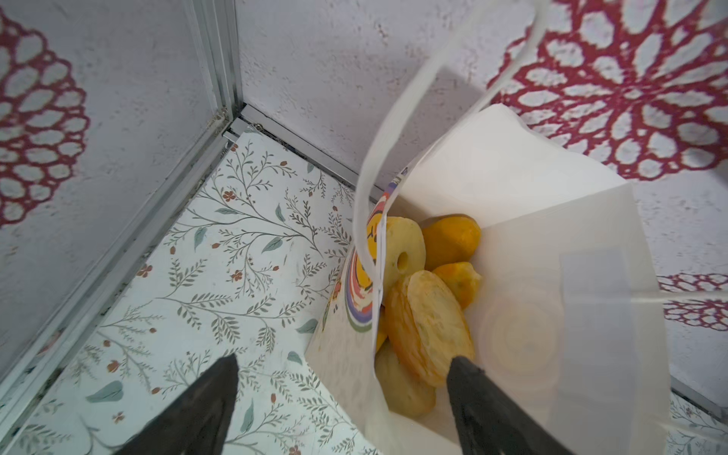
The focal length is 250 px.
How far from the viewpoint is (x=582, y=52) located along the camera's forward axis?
0.653 feet

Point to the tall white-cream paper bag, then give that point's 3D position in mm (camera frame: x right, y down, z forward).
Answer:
[552,236], at (182, 9, 221)

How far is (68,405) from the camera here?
267 millimetres

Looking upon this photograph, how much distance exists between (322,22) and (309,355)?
35.7 cm

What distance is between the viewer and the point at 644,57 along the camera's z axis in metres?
0.19

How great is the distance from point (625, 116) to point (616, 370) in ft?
0.65

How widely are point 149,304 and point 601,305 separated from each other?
1.429ft

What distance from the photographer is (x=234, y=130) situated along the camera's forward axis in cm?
40.2

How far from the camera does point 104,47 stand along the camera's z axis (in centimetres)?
22.3

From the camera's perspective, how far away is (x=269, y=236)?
1.200 ft

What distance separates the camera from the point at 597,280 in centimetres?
18.6

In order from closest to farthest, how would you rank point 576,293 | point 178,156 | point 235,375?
point 235,375, point 576,293, point 178,156

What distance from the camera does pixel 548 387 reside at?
187 millimetres

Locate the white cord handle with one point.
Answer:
[362,194]

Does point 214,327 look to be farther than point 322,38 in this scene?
Yes

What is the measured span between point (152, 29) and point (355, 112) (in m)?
0.23

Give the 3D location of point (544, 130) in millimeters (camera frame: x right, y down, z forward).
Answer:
(206, -91, 260)

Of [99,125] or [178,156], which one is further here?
[178,156]

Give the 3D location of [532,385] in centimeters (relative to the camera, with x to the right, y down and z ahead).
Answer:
(14.8, 11.6, 19.8)
